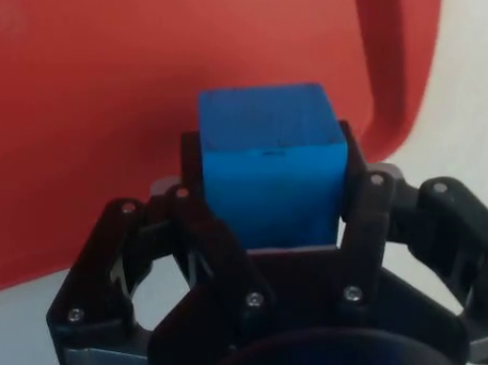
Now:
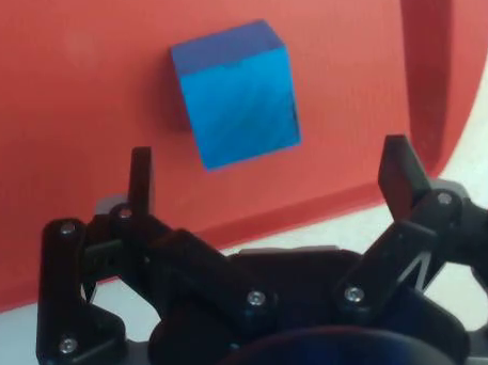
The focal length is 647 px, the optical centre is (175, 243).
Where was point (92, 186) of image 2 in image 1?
[37, 166]
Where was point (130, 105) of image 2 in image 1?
[68, 76]
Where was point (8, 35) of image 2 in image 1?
out of view
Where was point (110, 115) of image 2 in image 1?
[48, 88]
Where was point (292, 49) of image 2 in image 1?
[235, 7]
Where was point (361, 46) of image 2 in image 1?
[311, 0]
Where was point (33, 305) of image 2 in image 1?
out of view
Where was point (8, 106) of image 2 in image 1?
out of view
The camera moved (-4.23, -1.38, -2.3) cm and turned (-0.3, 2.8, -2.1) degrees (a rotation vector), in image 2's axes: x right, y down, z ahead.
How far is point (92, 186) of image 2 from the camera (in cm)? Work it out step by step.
Same point in image 1: (37, 166)
Lens distortion: small
Without the rotation = (37, 166) rotated by (0.3, -2.8, 2.1) degrees = (7, 156)
Parallax in x = 7 - 92 = -85 px
Pixels from centre = 7 - 175 = -168 px
Depth = (focal length * move right - pixels from centre * move ahead) / parallax = (647 * (-4.23) - (-168) * (-2.3)) / (-85) = (-2736.81 - 386.4) / (-85) = -3123.21 / (-85) = 36.7 cm
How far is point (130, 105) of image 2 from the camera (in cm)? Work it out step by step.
Same point in image 1: (68, 76)
Lens distortion: small
Without the rotation = (68, 76) rotated by (0.3, -2.8, 2.1) degrees = (41, 66)
Parallax in x = 41 - 130 = -89 px
Pixels from centre = 41 - 175 = -134 px
Depth = (focal length * move right - pixels from centre * move ahead) / parallax = (647 * (-4.23) - (-134) * (-2.3)) / (-89) = (-2736.81 - 308.2) / (-89) = -3045.01 / (-89) = 34.2 cm
